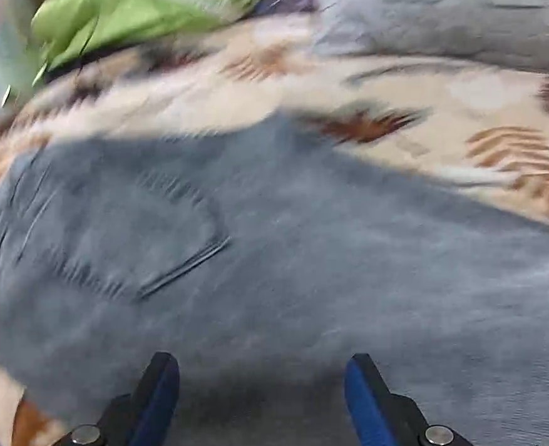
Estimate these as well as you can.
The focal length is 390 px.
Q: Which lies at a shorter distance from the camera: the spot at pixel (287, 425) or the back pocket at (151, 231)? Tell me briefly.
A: The spot at pixel (287, 425), by the look of it.
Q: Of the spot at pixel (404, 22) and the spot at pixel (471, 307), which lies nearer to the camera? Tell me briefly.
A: The closer one is the spot at pixel (471, 307).
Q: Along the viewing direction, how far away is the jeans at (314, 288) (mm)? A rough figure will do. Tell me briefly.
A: Somewhere near 187 mm.
